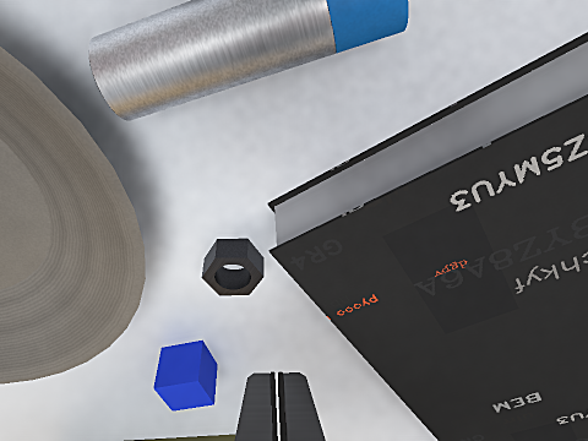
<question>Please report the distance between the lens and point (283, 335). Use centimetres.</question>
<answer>Roughly 19.3 centimetres.</answer>
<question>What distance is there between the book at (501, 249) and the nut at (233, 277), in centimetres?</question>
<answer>Somewhere around 8.9 centimetres.</answer>
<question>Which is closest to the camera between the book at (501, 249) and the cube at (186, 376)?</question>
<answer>Pretty sure it's the book.</answer>
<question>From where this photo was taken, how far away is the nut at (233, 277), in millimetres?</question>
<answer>Maybe 162 millimetres.</answer>
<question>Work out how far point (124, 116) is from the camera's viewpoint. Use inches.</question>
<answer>4.1 inches or so.</answer>
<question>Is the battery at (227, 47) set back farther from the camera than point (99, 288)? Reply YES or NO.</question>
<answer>NO</answer>
